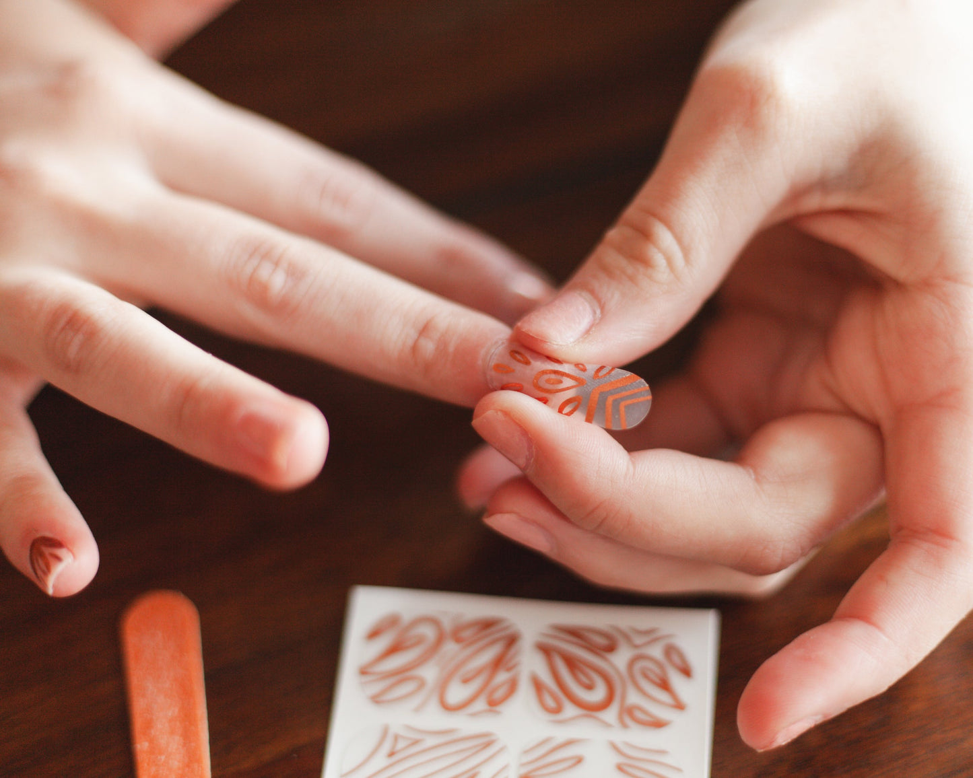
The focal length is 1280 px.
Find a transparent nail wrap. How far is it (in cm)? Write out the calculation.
Position in the image: (572, 386)
Edges: (489, 361), (648, 410)
Size in pixels = √((648 - 489)² + (410 - 361)²) = 166 px
Actual size ≈ 2.5 cm
Depth = focal length × actual size / size in pixels = 1280 × 2.5 / 166 = 19.3 cm
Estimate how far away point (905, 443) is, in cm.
19.1
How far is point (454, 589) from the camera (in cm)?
21.1
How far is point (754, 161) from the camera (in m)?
0.191
